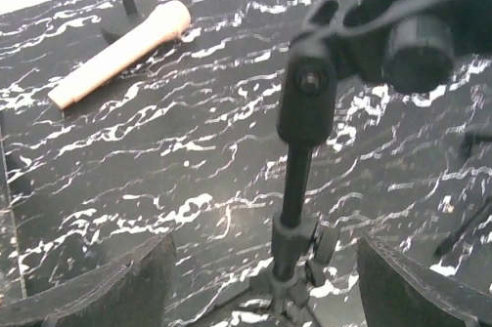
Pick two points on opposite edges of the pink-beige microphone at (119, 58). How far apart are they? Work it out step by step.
Actual size ≈ 23.2 cm
Endpoints: (58, 105), (186, 8)
Size in pixels = sqrt((186 - 58)^2 + (105 - 8)^2) = 161 px
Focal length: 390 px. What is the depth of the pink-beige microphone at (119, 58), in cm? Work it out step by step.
Distance from the camera = focal length * actual size / size in pixels = 390 * 23.2 / 161 = 56.2 cm
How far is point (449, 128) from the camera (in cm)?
45.5
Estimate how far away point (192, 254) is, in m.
0.380
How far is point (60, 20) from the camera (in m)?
0.636
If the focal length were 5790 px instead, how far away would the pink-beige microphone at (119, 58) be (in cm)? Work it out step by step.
Distance from the camera = focal length * actual size / size in pixels = 5790 * 23.2 / 161 = 834.3 cm
